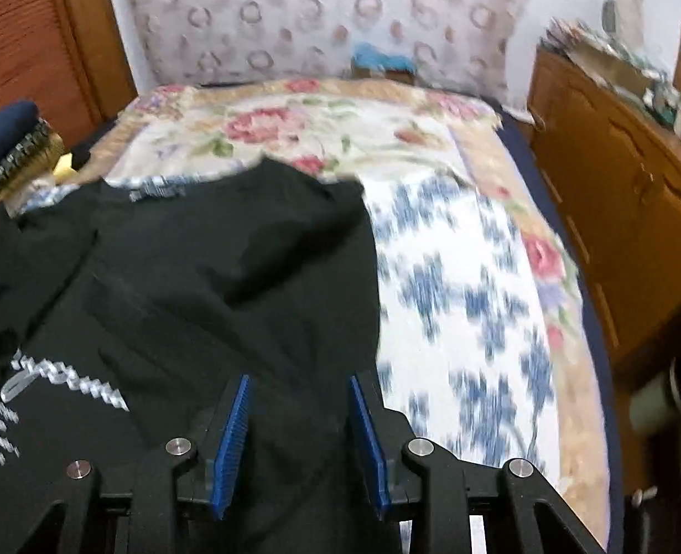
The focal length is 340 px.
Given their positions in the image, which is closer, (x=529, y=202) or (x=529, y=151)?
(x=529, y=202)

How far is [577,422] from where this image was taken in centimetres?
34.0

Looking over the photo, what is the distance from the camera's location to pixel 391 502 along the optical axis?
0.198 ft

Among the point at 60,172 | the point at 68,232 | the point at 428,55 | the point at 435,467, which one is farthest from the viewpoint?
the point at 428,55

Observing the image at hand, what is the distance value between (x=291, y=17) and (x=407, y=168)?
129.1 centimetres

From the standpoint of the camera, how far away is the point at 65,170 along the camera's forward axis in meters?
0.613

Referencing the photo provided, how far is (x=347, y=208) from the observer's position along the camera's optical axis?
0.751ft

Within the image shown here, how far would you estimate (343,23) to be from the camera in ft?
4.433

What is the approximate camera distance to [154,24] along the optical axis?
131.7 cm

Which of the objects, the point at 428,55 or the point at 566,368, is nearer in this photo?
the point at 566,368

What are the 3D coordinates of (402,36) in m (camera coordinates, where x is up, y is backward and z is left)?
(1.172, -1.358, -0.336)

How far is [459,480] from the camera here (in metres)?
0.062

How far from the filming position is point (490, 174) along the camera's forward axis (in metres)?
0.708

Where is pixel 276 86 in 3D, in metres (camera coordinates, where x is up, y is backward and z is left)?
(0.663, -1.046, 0.202)

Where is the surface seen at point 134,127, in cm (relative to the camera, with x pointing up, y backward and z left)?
(50.5, -90.0, 65.7)

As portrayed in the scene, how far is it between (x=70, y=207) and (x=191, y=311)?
22.1 cm

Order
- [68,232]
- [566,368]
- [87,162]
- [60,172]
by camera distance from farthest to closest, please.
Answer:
[87,162] → [60,172] → [566,368] → [68,232]

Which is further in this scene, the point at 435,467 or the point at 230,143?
the point at 230,143

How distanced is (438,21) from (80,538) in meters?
1.852

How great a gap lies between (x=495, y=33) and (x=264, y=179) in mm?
1700

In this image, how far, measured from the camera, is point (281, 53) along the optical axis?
58.63 inches

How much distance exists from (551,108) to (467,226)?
1.575m

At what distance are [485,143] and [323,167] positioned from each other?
47.0 centimetres
